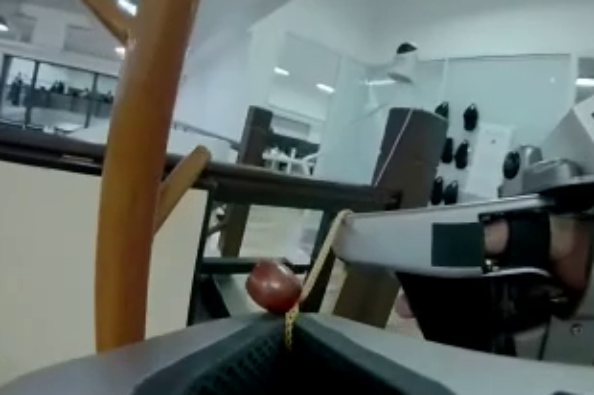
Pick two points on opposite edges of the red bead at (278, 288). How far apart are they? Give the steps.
Physical size ≈ 2.1 cm
Opposite edges: (247, 278), (299, 295)
Size in the image = sqrt((299 - 247)^2 + (295 - 278)^2) = 55 px
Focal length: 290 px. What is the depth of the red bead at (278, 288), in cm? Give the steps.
Distance from the camera = focal length * physical size / size in the image = 290 * 2.1 / 55 = 11.1 cm
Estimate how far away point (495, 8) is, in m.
2.239
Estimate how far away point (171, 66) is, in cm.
13.6
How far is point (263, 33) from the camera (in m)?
3.043
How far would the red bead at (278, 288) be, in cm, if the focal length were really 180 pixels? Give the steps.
Distance from the camera = focal length * physical size / size in the image = 180 * 2.1 / 55 = 6.9 cm
